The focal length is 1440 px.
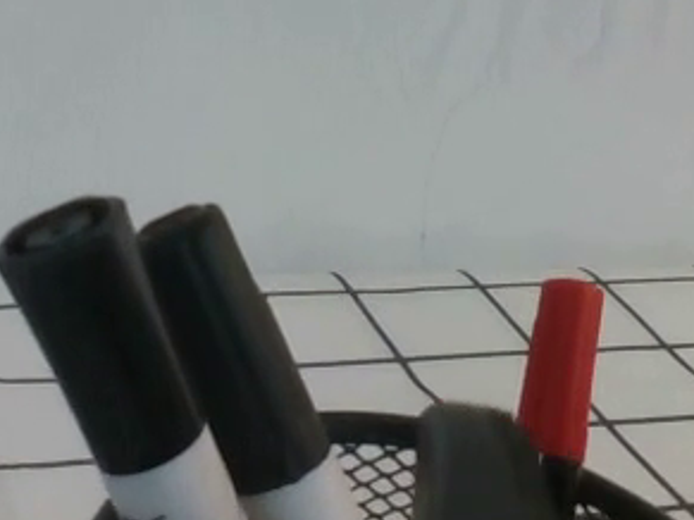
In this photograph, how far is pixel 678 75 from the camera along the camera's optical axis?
1.692 ft

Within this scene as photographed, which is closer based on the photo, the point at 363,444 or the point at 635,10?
the point at 363,444

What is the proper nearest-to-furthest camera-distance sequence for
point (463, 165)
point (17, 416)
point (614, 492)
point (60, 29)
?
point (614, 492), point (17, 416), point (60, 29), point (463, 165)

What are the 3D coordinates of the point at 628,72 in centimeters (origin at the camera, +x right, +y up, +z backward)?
(9.6, 6.5, -50.8)

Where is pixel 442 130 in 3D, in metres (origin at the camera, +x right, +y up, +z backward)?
(0.032, 0.044, -0.494)

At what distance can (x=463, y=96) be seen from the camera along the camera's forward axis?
0.491 m

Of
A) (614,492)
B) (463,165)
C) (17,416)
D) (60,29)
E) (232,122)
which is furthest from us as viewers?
(463,165)

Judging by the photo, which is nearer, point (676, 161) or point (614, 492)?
point (614, 492)

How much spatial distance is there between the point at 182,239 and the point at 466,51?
30.3 cm

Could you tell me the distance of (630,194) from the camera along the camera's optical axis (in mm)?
534

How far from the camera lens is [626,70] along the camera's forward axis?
0.508 metres

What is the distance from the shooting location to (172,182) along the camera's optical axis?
1.537 feet

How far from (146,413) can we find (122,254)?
2.0 centimetres

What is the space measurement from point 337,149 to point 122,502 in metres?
0.311

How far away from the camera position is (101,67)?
0.440 m

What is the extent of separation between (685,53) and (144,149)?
192mm

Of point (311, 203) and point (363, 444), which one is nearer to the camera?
point (363, 444)

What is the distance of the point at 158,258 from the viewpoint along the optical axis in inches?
7.52

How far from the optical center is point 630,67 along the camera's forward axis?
50.8cm

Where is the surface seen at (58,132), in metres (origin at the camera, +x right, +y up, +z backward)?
(-0.090, 0.040, -0.446)

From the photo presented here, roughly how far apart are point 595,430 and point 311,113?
0.441 ft

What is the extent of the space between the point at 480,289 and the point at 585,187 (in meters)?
0.056

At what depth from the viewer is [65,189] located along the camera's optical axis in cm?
45.6
